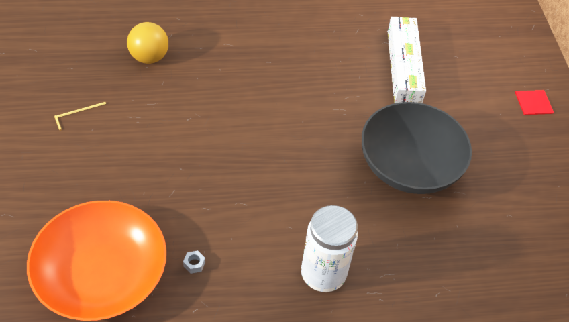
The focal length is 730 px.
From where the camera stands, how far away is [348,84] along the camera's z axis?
121.1cm

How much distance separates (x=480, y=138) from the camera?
115.7 cm

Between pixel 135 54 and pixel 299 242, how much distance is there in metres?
0.41

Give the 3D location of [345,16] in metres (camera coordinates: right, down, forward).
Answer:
(0.110, -0.260, 1.310)

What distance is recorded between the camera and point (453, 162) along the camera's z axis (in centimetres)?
110.2

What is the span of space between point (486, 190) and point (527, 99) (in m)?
0.21

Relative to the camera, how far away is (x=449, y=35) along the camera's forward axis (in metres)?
1.30

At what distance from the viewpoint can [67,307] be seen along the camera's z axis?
36.41 inches

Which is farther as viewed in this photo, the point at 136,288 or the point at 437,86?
the point at 437,86

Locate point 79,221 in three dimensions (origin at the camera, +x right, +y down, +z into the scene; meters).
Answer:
(-0.280, 0.082, 0.998)

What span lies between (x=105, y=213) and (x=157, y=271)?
119 mm

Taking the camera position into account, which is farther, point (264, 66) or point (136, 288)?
point (264, 66)

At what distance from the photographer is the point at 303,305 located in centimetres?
96.5

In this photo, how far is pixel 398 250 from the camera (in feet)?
3.36

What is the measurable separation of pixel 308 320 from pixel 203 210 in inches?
8.69

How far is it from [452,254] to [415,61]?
13.57 inches

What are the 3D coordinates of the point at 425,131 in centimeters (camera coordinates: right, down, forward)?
(21.9, -4.5, 113.8)

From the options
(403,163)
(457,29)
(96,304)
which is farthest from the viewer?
(457,29)

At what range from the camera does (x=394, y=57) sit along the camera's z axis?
3.982 ft

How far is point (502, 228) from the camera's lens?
1.06 metres

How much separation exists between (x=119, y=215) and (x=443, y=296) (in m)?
0.46

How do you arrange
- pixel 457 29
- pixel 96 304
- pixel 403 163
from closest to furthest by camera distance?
pixel 96 304 → pixel 403 163 → pixel 457 29

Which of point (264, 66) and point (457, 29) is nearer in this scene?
point (264, 66)
